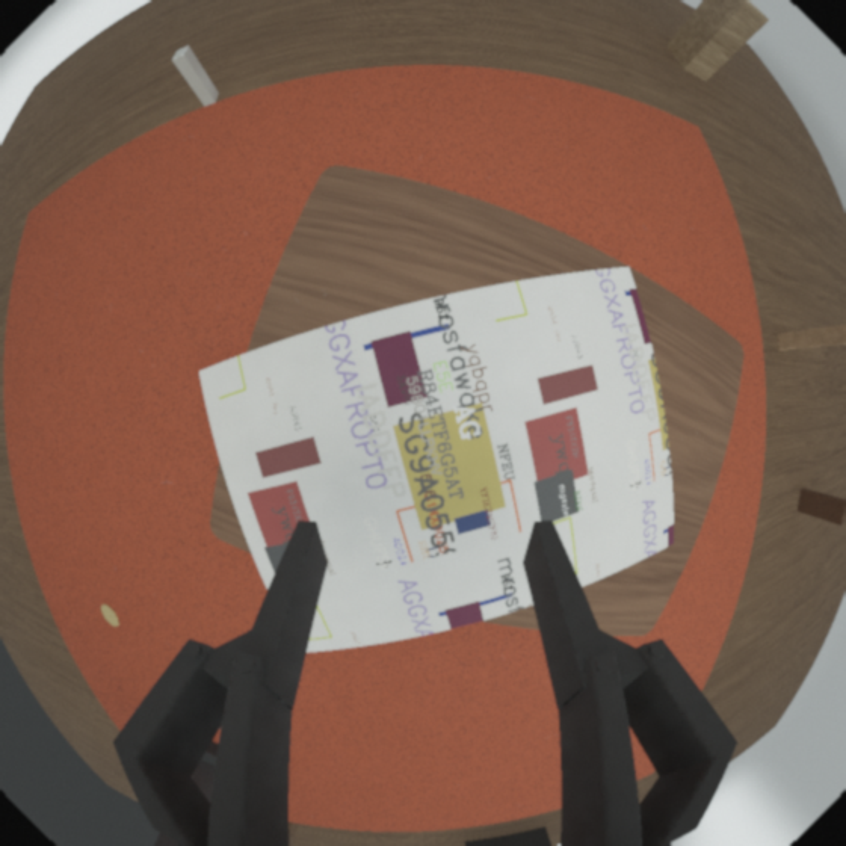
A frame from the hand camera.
Tell me the sideways distance I'd have to cover to line up with the sheet of paper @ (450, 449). Answer in cm. Leave out the unit. Count right as positive.
1.5
How far to go forward till I'm level with the sheet of paper, in cm? Leave out the unit.
9.3
Could you estimate how far the coin is from the camera, in cm? Leave out the unit.
20.0
